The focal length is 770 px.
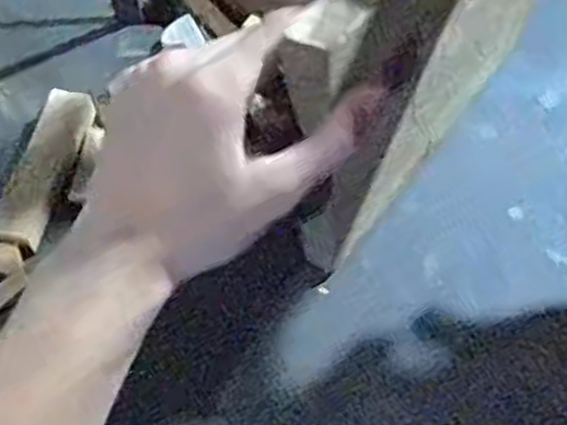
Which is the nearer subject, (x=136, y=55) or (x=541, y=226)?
(x=541, y=226)

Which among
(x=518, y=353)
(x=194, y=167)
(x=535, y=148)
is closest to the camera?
(x=194, y=167)

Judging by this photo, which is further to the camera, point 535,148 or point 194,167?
point 535,148

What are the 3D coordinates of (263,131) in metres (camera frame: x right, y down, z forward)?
(-0.010, -0.039, 0.383)

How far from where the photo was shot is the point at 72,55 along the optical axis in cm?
48.0

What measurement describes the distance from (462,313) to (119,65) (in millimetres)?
251

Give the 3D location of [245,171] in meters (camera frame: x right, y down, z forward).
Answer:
(-0.015, -0.016, 0.307)

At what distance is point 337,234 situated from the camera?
1.317 ft

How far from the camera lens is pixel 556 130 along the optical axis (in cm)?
47.0

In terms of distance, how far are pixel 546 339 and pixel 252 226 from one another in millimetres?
186

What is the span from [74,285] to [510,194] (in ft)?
0.822

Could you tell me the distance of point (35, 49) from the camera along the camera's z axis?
48.1 cm

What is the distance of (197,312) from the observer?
39.2cm

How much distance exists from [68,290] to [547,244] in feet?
0.852

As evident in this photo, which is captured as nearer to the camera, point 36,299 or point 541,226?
point 36,299

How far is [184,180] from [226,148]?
21 millimetres

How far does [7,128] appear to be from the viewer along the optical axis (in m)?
0.447

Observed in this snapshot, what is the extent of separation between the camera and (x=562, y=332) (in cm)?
40.6

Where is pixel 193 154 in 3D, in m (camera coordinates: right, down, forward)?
(-0.036, -0.022, 0.303)

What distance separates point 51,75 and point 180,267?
21.2cm

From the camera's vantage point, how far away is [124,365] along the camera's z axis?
1.054 ft

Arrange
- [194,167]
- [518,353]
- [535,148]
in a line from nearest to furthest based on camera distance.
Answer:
[194,167] → [518,353] → [535,148]

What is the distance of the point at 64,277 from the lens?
0.313 metres
